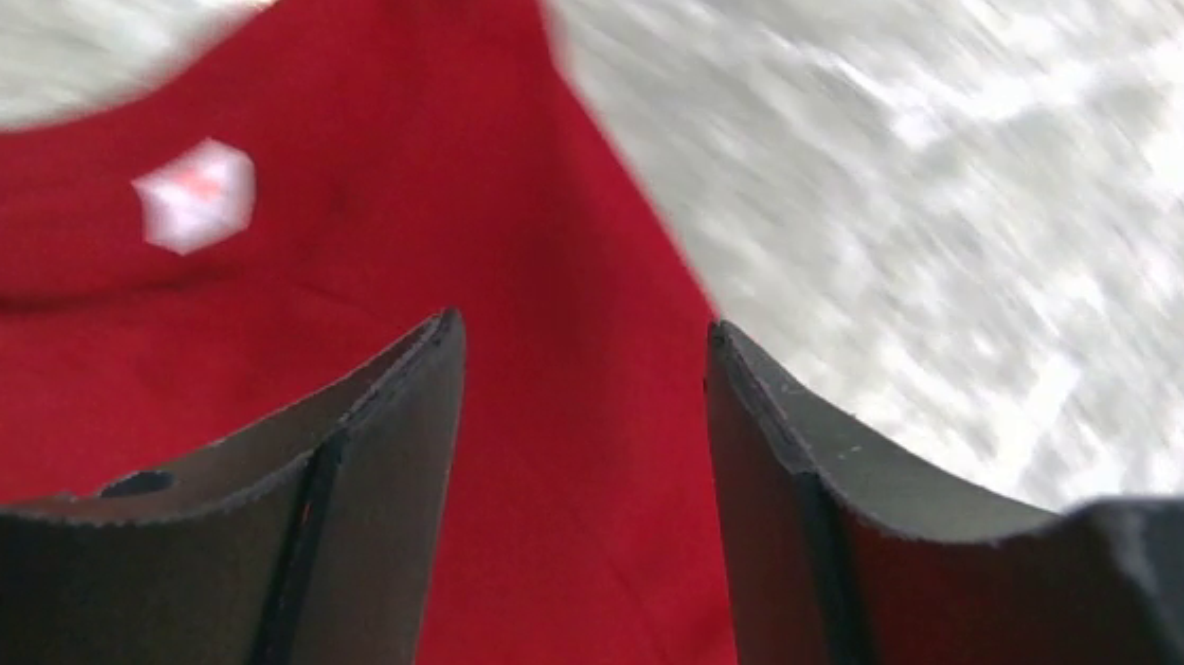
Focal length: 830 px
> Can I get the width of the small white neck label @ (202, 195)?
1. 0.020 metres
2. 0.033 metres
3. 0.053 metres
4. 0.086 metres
2.
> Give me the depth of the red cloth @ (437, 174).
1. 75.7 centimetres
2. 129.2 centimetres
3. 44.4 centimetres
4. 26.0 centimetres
4.
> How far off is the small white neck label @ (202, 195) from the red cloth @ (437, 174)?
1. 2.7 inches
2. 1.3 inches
1.
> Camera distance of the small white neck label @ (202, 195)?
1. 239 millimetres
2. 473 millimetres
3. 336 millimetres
1.
